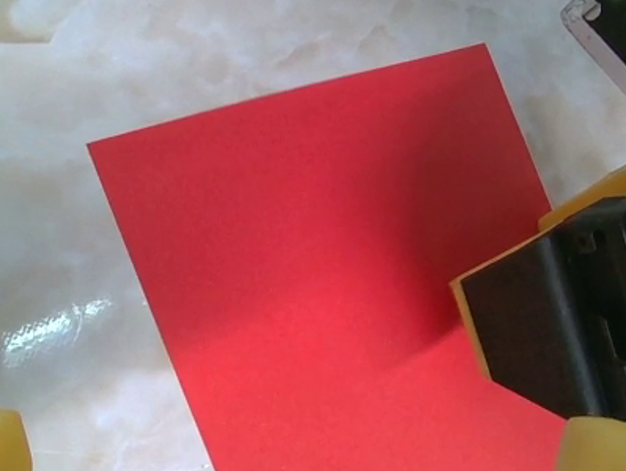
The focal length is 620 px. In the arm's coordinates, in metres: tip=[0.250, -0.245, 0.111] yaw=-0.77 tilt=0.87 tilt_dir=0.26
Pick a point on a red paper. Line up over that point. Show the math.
Red paper: at (301, 227)
Where the gripper would land: (112, 412)
Gap right in the image ~ 0.060 m
Gap up in the image ~ 0.061 m
Image right, in the arm's axes = (cos(yaw), sin(yaw)) = (cos(-0.77), sin(-0.77)) = (0.718, -0.696)
Image up, in the arm's axes = (-sin(yaw), cos(yaw)) = (0.696, 0.718)
Move = gap right * image right + gap up * image up = 0.060 * (0.718, -0.696) + 0.061 * (0.696, 0.718) = (0.086, 0.002) m
Target = tip + move = (0.250, -0.245) + (0.086, 0.002) = (0.336, -0.243) m
Length of the move = sqrt(0.086**2 + 0.002**2) = 0.086 m
Already lined up (within 0.02 m)? 0.086 >= 0.02, so no
